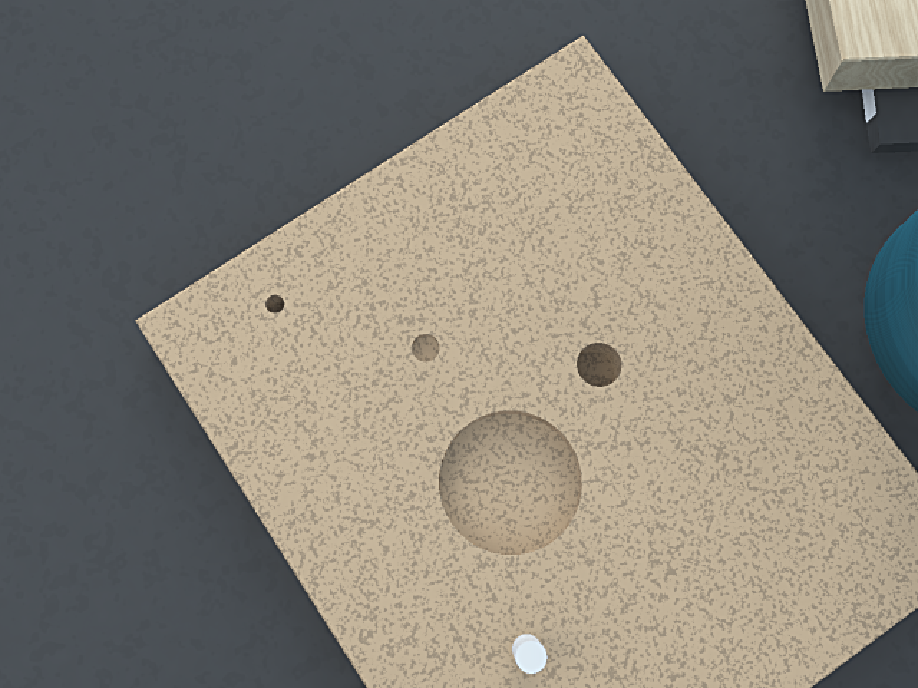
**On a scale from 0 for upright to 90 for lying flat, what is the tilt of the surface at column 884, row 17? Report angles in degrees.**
82

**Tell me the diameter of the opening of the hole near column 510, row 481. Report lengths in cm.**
3.7

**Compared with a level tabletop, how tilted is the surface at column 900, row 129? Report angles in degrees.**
0

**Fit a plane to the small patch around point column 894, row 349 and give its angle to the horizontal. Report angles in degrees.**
85

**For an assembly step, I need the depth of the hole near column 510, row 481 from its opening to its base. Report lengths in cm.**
0.7

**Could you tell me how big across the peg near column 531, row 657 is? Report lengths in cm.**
0.7

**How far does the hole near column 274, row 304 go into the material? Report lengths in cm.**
0.9

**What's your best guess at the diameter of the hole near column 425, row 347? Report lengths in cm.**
0.7

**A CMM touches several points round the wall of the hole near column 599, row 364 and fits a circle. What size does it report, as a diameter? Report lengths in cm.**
1.2

